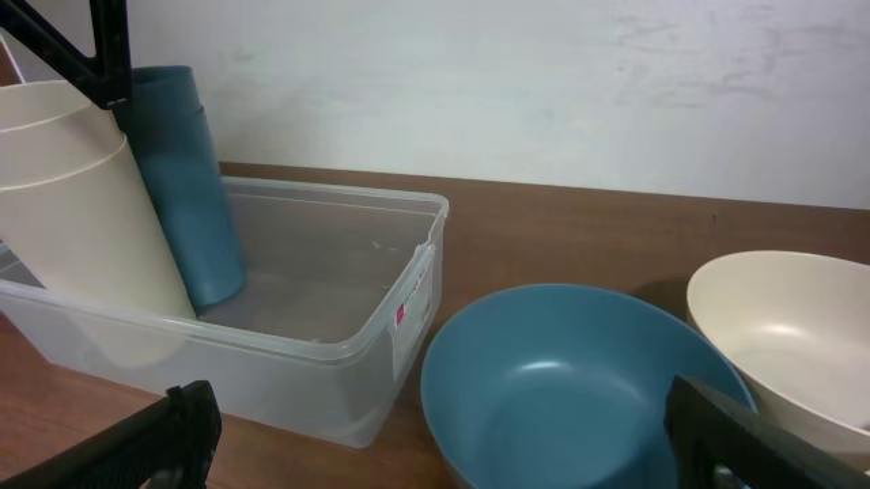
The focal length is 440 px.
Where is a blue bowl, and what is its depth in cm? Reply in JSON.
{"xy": [553, 361], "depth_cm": 31.1}
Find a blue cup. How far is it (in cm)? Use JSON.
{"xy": [161, 120], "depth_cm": 31.4}
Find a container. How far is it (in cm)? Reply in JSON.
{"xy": [301, 348], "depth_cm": 22.5}
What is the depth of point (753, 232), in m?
0.472
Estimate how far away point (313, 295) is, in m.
0.417
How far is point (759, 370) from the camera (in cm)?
31.9
